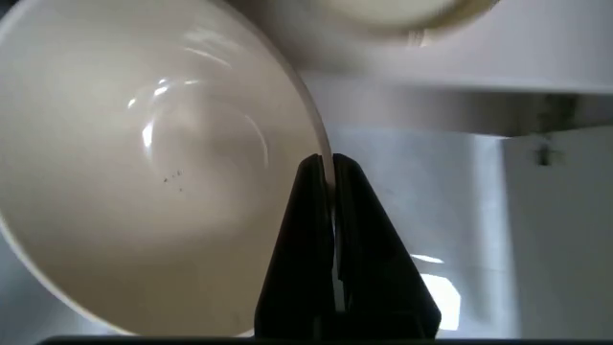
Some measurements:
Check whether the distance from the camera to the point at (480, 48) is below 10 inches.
yep
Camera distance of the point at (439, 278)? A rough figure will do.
24 inches
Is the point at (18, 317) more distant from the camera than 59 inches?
nope
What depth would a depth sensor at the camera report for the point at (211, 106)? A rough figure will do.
7 inches
